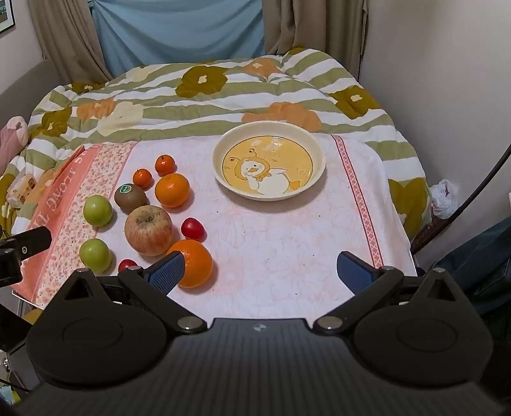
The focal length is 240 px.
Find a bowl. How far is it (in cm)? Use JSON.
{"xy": [261, 161], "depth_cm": 43.5}
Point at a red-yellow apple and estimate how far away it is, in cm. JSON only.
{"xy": [148, 227], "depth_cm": 28.6}
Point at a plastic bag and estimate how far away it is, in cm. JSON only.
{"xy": [444, 194], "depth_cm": 70.0}
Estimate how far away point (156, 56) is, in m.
1.343
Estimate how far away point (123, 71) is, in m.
1.375
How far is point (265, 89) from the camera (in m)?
0.910
